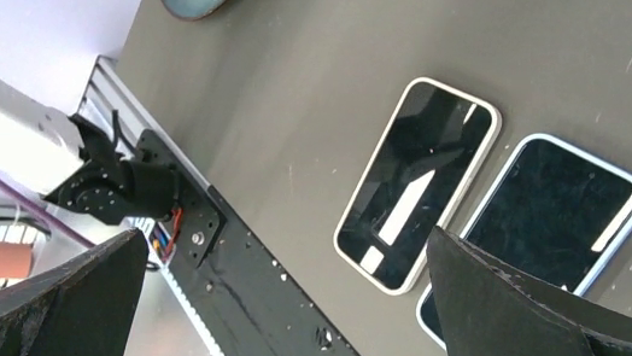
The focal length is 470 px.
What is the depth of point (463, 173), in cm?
31.6
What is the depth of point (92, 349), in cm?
11.0
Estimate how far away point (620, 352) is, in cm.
6.2
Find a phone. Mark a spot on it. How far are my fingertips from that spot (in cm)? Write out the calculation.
Where the fingertips would meet: pixel (287, 239), depth: about 14.9 cm
Phone: pixel (442, 129), depth: about 33.0 cm
Ahead = object depth - fingertip depth = 33.0 - 14.9 = 18.1 cm
Right of the fingertips: about 10.4 cm
Down from the fingertips: about -5.2 cm
Distance = sqrt(ahead^2 + right^2 + down^2) = sqrt(18.1^2 + 10.4^2 + (-5.2)^2) = 21.5 cm
